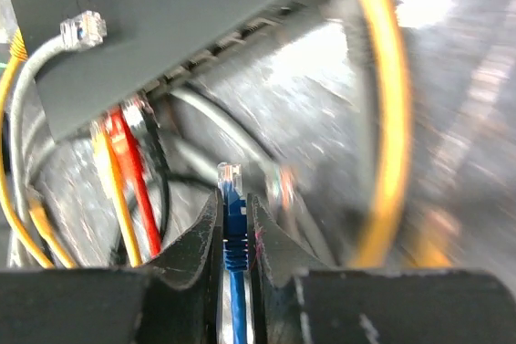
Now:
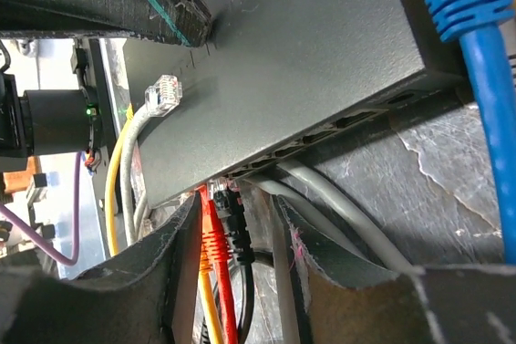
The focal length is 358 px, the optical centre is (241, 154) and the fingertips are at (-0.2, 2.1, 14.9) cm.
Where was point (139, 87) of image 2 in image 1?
[34, 19]
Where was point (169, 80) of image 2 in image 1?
[92, 16]
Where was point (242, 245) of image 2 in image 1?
[159, 155]
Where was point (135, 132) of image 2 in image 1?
[38, 65]
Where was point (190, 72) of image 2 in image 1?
out of view
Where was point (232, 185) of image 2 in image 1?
[145, 105]
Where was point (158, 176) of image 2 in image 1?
[64, 107]
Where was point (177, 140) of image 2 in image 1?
[88, 67]
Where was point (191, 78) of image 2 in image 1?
[104, 7]
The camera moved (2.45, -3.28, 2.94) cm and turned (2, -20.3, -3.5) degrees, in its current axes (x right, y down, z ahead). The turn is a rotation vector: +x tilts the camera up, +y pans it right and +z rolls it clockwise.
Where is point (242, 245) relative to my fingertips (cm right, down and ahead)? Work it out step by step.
Same point in image 1: (159, 155)
Lens distortion: small
Without the rotation = (159, 155) rotated by (-2, 20.3, 3.5) degrees = (287, 166)
Parallax in y = 166 - 245 = -79 px
Pixels from centre = 166 - 154 = 12 px
Depth = (focal length × move down - pixels from centre × move ahead) / parallax = (358 × (-3.28) - 12 × 2.94) / (-79) = (-1174.24 - 35.28) / (-79) = -1209.52 / (-79) = 15.3 cm
Right of the camera = (x - centre x) × depth / focal length = (242 - 241) × 15.3 / 358 = 0.0 cm
Down from the camera = (y - centre y) × depth / focal length = (245 - 154) × 15.3 / 358 = 3.9 cm
Offset = (right, down, depth) - fingertips = (0.0, 3.9, 15.3) - (-0.2, 2.1, 14.9) = (0.2, 1.8, 0.4) cm
Would closing now pinch that exact spot? maybe
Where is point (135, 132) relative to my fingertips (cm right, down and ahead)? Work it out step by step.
Same point in image 1: (38, 65)
Lens distortion: small
Without the rotation = (38, 65) rotated by (-2, 20.3, 3.5) degrees = (188, 81)
Parallax in x = 188 - 135 = 53 px
Pixels from centre = 188 - 241 = -53 px
Depth = (focal length × move right - pixels from centre × move ahead) / parallax = (358 × 2.45 - (-53) × 2.94) / 53 = (877.1 - (-155.82)) / 53 = 1032.92 / 53 = 19.5 cm
Right of the camera = (x - centre x) × depth / focal length = (135 - 241) × 19.5 / 358 = -5.8 cm
Down from the camera = (y - centre y) × depth / focal length = (132 - 154) × 19.5 / 358 = -1.2 cm
Offset = (right, down, depth) - fingertips = (-5.8, -1.2, 19.5) - (-0.2, 2.1, 14.9) = (-5.6, -3.3, 4.6) cm
Would closing now pinch that exact spot? no
